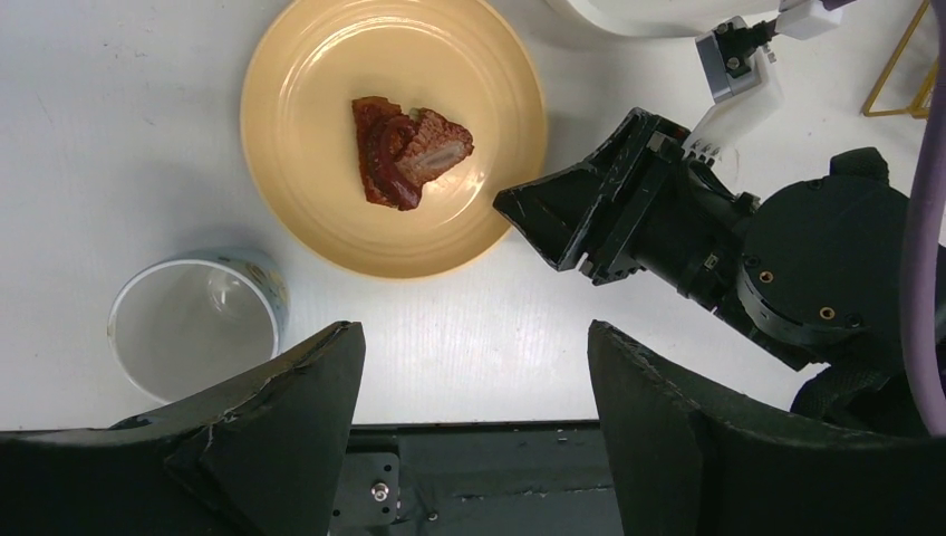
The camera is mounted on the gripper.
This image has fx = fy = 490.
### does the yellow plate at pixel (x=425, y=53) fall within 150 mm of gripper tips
nope

